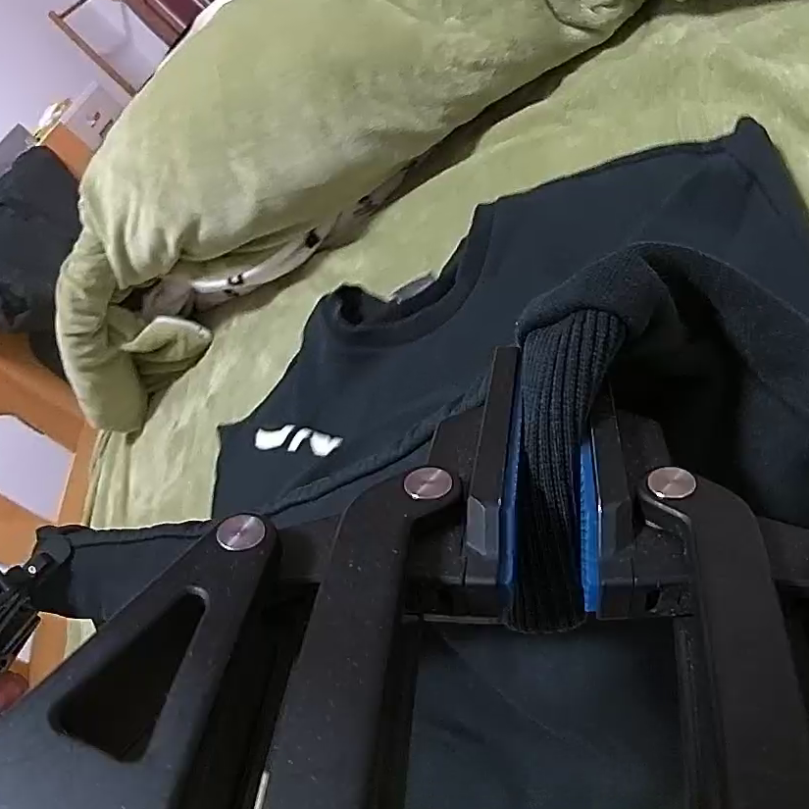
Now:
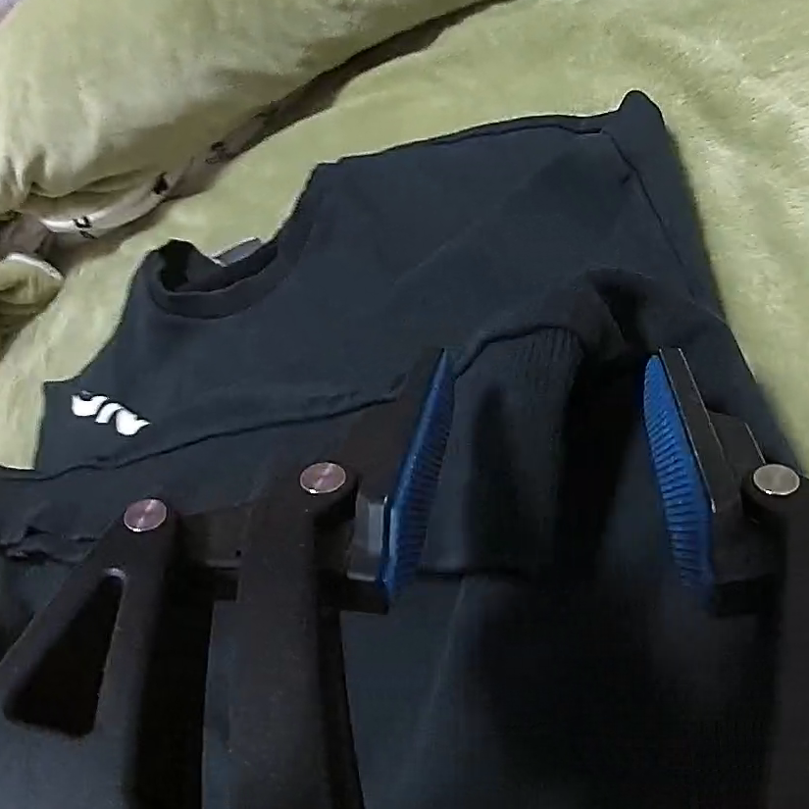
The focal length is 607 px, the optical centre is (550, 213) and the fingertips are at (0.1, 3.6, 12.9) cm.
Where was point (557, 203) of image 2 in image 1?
[694, 212]
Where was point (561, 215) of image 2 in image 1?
[698, 221]
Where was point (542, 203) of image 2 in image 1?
[682, 214]
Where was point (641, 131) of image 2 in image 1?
[753, 147]
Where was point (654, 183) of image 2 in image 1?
[771, 187]
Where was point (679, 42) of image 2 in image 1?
[771, 69]
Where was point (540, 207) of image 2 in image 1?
[681, 217]
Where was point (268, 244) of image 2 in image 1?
[441, 277]
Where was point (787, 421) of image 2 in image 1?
out of view
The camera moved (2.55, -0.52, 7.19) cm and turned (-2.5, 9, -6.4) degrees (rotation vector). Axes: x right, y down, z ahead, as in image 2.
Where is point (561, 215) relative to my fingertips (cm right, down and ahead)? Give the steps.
Match in image 1: (698, 221)
Lens distortion: too large to triangulate
Estimated depth ≈ 24.7 cm
Right of the camera = (x - centre x) × depth / focal length = (561 - 550) × 24.7 / 607 = 0.4 cm
Down from the camera = (y - centre y) × depth / focal length = (215 - 213) × 24.7 / 607 = 0.1 cm
Offset = (right, down, depth) - fingertips = (0.4, 0.1, 24.7) - (0.1, 3.6, 12.9) = (0.3, -3.5, 11.8) cm
Between the fingers? no
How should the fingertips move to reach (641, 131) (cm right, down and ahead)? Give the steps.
Match in image 1: (753, 147)
Lens distortion: too large to triangulate
Estimated depth ≈ 24.7 cm
Right of the camera = (x - centre x) × depth / focal length = (641 - 550) × 24.7 / 607 = 3.7 cm
Down from the camera = (y - centre y) × depth / focal length = (131 - 213) × 24.7 / 607 = -3.3 cm
Offset = (right, down, depth) - fingertips = (3.7, -3.3, 24.7) - (0.1, 3.6, 12.9) = (3.6, -6.9, 11.8) cm
Between the fingers? no
